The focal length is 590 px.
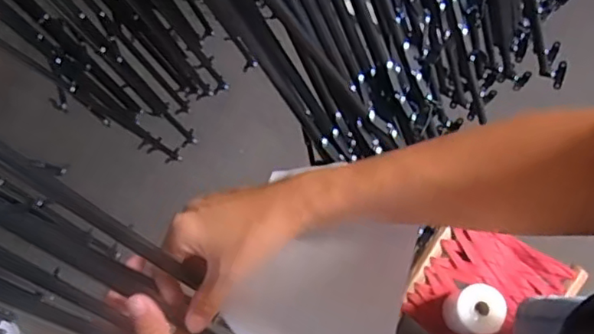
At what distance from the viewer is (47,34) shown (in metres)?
0.789

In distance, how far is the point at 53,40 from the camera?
0.803m

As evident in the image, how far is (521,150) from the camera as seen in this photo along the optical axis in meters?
0.335

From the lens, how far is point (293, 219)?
1.210 ft

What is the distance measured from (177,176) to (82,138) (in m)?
0.236

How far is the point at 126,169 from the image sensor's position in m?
1.407

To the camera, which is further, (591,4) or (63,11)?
(591,4)

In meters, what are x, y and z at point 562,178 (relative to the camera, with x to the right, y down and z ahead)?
(0.149, 0.007, 0.327)

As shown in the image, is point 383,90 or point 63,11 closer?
point 383,90

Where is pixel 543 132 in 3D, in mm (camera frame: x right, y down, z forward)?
(141, -20, 334)

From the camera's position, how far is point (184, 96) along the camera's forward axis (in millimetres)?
971

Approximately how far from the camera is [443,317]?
1046mm

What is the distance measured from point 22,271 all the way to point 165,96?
0.340 m

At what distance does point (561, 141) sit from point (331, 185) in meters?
0.135

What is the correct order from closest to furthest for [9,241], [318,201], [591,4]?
1. [318,201]
2. [9,241]
3. [591,4]

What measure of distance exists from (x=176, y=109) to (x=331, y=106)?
492 mm

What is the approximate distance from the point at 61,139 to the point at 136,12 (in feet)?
2.089

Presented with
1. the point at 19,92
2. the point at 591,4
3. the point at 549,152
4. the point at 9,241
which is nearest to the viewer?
the point at 549,152

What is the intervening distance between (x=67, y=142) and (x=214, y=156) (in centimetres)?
33.7

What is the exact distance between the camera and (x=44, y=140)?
1.323m

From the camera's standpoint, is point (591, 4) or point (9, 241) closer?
point (9, 241)

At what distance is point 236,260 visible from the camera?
1.225ft

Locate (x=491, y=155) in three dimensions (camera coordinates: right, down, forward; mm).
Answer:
(113, -7, 341)
